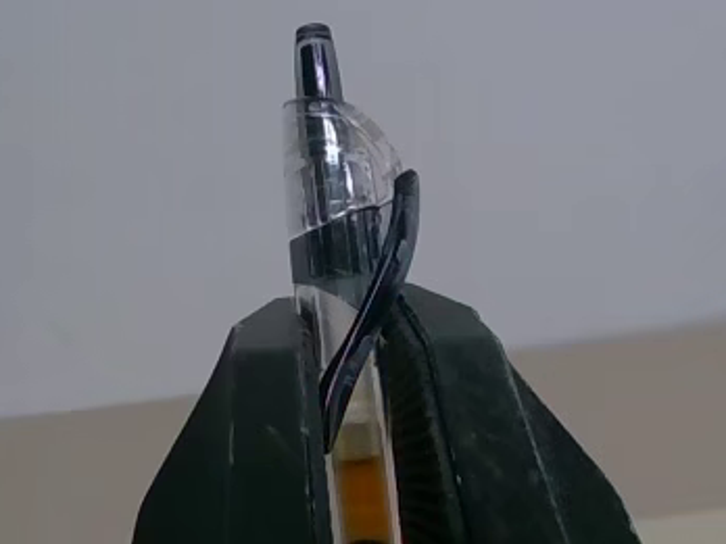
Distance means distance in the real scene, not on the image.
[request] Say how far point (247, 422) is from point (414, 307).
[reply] 2.3 centimetres.
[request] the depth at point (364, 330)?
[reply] 8.6 centimetres.
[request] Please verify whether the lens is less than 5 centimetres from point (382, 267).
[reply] No.
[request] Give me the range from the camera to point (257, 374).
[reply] 7.6 centimetres.
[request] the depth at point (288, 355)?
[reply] 7.9 centimetres.
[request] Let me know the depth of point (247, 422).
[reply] 6.9 centimetres.
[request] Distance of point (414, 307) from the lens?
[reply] 8.5 centimetres.
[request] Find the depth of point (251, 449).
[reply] 6.7 centimetres.
